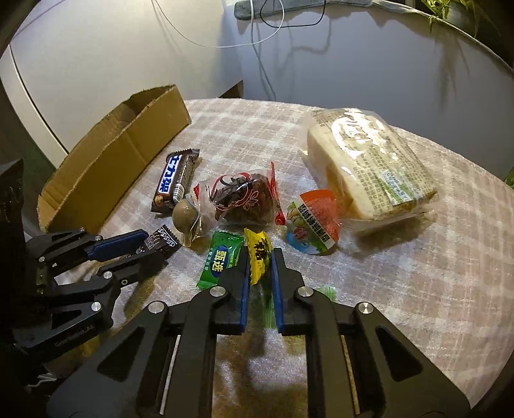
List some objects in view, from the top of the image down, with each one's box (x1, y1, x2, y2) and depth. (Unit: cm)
cardboard box: [37, 85, 191, 233]; 15.2 cm
packaged bread: [307, 108, 437, 232]; 11.6 cm
chocolate bar: [151, 149, 199, 213]; 16.9 cm
red clear snack package: [193, 162, 285, 235]; 13.1 cm
brown packaged egg: [172, 197, 200, 247]; 13.6 cm
green snack packet: [197, 231, 244, 290]; 13.7 cm

